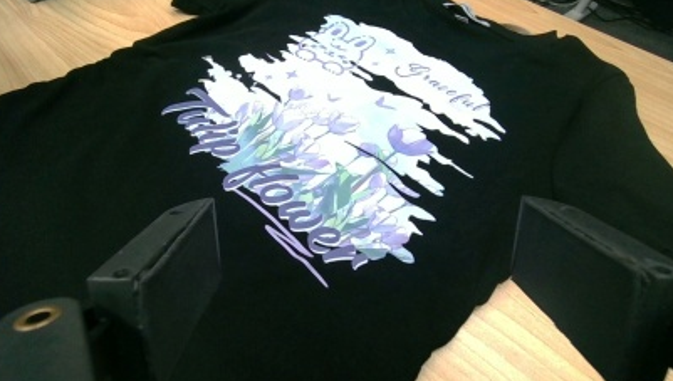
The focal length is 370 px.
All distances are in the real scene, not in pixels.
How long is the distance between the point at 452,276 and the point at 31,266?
241 mm

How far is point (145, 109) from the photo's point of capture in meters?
0.276

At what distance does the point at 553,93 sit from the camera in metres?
0.325

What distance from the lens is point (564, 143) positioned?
0.942 feet

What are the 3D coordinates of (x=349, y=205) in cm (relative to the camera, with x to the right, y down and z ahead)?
(0.9, 1.0, 24.1)

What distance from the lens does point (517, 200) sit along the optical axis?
9.96 inches

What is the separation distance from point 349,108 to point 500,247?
0.151 meters

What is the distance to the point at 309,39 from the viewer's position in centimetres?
34.4

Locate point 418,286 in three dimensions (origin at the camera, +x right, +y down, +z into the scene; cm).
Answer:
(4.8, 5.6, 21.3)

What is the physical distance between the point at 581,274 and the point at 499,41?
357 millimetres

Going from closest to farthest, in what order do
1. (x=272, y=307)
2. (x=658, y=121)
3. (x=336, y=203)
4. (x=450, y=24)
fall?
(x=272, y=307), (x=336, y=203), (x=658, y=121), (x=450, y=24)

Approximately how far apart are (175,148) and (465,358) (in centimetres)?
22.8

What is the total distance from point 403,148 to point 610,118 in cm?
18.2

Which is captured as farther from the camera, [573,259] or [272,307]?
[272,307]

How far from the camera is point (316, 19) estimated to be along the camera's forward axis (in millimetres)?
366

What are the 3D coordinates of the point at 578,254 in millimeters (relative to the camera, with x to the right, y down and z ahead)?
(49, 13, 75)

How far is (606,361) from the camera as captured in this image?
2.71 inches

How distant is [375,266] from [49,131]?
0.249 meters

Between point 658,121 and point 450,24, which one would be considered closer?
point 658,121

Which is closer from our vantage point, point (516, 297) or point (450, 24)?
point (516, 297)

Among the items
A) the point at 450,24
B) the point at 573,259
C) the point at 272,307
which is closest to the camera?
the point at 573,259

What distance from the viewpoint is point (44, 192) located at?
0.749ft

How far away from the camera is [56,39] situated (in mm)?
322
